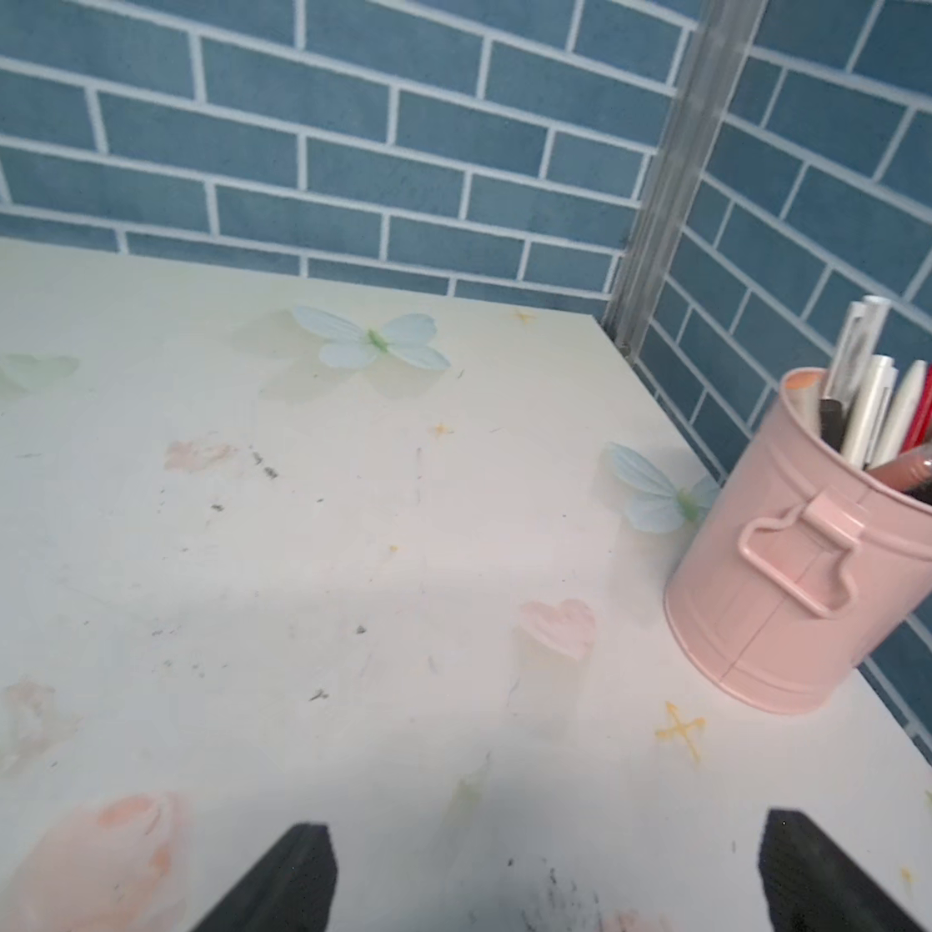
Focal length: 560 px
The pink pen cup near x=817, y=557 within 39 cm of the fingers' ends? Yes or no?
Yes.

